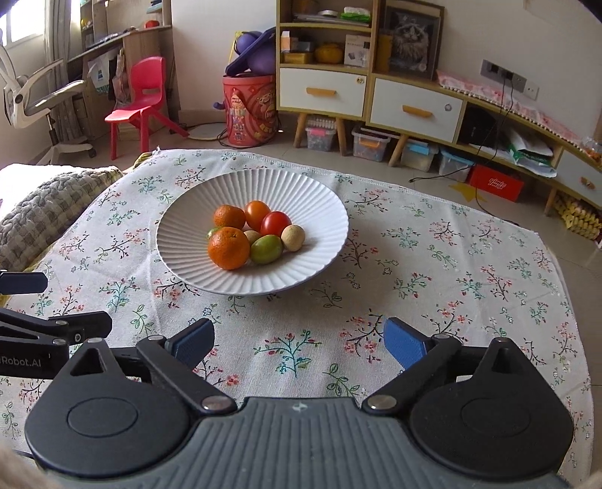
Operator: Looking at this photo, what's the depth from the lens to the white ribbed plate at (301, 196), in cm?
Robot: 34.5 centimetres
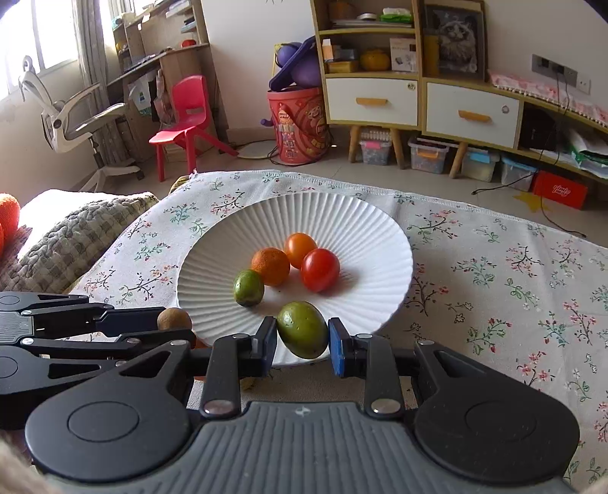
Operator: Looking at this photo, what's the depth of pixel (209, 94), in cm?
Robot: 149.6 centimetres
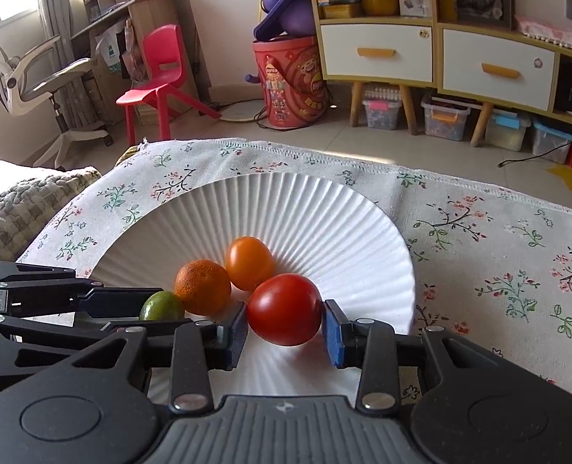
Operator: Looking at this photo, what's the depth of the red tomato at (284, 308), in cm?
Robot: 12.8 centimetres
